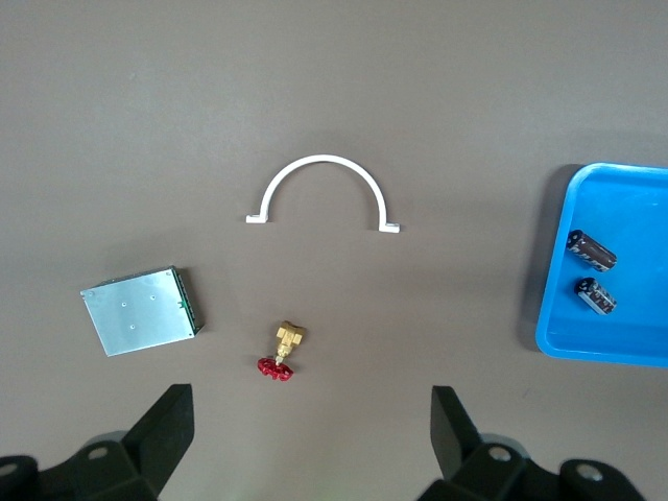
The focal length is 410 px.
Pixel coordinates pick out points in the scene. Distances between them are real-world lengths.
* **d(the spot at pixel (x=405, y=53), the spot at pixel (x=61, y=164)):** 469 millimetres
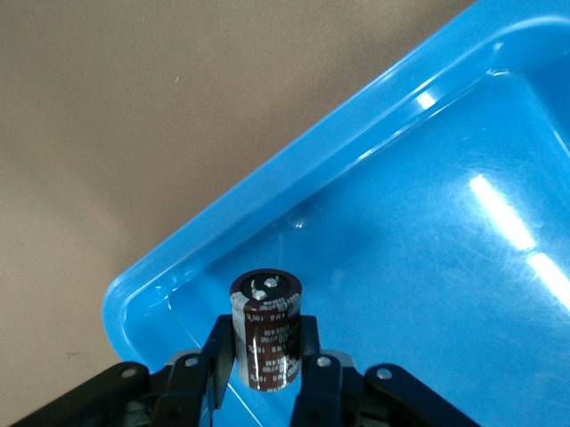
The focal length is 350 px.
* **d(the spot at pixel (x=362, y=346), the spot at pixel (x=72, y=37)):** 226 millimetres
